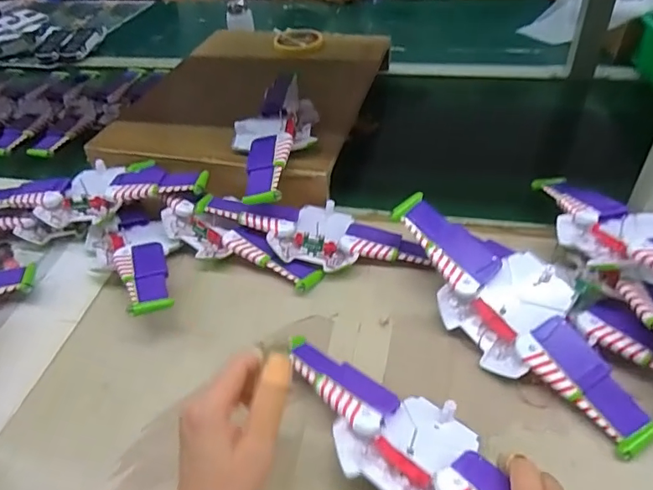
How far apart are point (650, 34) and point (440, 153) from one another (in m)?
0.605

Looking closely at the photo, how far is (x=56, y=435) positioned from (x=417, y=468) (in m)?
0.316

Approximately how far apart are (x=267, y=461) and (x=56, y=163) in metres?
0.733

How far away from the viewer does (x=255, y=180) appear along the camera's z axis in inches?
22.58

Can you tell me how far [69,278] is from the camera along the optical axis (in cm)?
58.6

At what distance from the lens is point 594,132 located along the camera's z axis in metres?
0.929

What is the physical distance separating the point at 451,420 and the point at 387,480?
8.3 centimetres

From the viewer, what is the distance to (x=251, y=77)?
877 millimetres

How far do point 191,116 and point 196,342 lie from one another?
47.3 cm

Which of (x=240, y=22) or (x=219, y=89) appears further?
(x=240, y=22)

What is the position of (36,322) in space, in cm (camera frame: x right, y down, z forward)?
(-31.6, 8.5, 53.9)

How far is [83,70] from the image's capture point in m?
1.018

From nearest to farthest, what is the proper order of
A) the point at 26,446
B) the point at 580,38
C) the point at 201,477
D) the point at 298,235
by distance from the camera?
the point at 201,477, the point at 26,446, the point at 298,235, the point at 580,38

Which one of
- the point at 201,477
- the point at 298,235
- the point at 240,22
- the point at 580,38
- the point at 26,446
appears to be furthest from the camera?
the point at 240,22

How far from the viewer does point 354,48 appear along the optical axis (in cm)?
89.6

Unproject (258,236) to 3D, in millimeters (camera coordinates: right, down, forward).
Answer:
(-79, -10, 574)

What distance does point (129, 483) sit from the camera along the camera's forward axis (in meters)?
0.406

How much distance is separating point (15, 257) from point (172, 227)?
0.685 ft

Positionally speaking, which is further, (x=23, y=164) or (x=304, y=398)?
(x=23, y=164)

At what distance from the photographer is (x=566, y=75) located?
0.885 meters

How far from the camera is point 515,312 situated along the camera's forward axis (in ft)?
1.527

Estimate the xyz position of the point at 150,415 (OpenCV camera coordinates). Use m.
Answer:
(-0.160, 0.155, 0.451)

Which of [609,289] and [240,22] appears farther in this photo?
[240,22]
